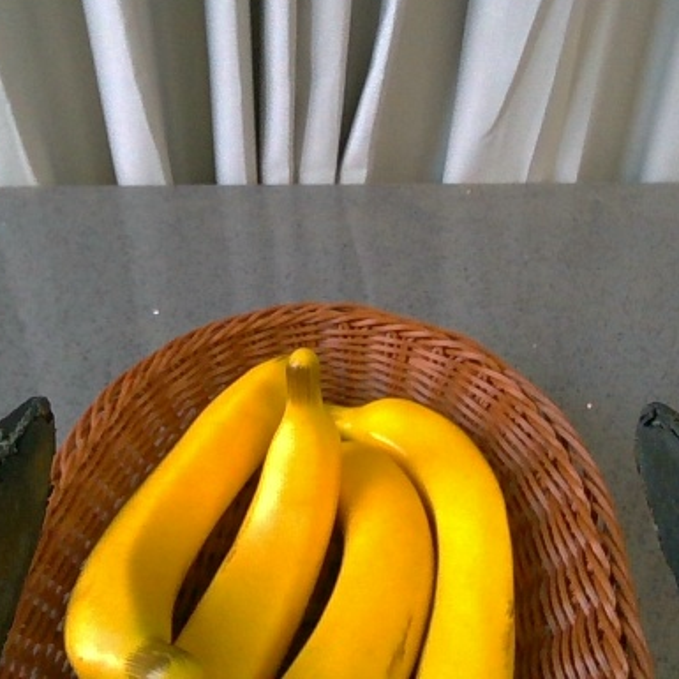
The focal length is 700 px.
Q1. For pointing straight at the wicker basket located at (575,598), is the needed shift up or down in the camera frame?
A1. down

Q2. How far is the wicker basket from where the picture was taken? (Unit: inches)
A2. 10.4

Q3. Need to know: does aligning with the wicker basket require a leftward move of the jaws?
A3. no

